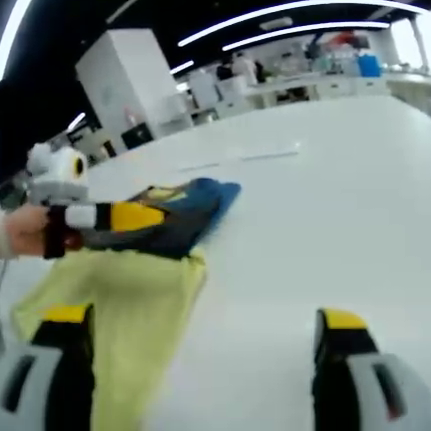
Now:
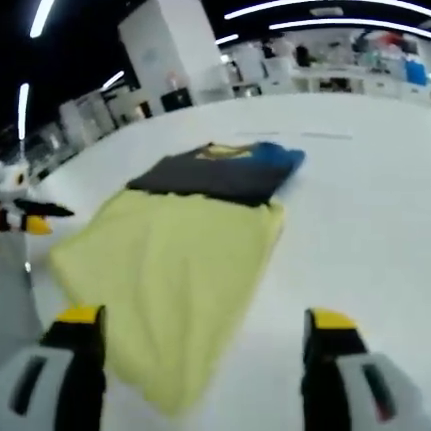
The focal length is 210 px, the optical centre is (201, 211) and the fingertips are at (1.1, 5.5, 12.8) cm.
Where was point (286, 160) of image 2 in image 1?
[214, 198]
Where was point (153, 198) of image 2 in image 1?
[93, 255]
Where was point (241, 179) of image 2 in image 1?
[167, 227]
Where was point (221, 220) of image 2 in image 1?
[145, 277]
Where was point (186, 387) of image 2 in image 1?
out of view
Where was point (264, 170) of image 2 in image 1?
[190, 214]
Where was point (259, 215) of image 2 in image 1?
[180, 267]
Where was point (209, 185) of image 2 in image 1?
[139, 238]
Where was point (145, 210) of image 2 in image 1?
[85, 269]
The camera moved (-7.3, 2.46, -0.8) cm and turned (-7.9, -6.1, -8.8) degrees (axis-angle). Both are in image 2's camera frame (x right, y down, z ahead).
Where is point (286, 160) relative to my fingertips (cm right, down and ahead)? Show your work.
In image 1: (214, 198)
Lens distortion: too large to triangulate
Estimated depth: about 31.6 cm
Right of the camera: about 13.8 cm
Down from the camera: about -8.3 cm
Offset = (right, down, depth) - fingertips = (13.8, -8.3, 31.6) - (1.1, 5.5, 12.8) = (12.7, -13.8, 18.8) cm
Between the fingers? no
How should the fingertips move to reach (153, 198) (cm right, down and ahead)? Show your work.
In image 1: (93, 255)
Lens distortion: too large to triangulate
Estimated depth: about 35.7 cm
Right of the camera = (x - centre x) * depth / focal length = (153 - 201) * 35.7 / 210 = -8.2 cm
Down from the camera = (y - centre y) * depth / focal length = (198 - 211) * 35.7 / 210 = -2.2 cm
Offset = (right, down, depth) - fingertips = (-8.2, -2.2, 35.7) - (1.1, 5.5, 12.8) = (-9.3, -7.7, 22.9) cm
Between the fingers? no
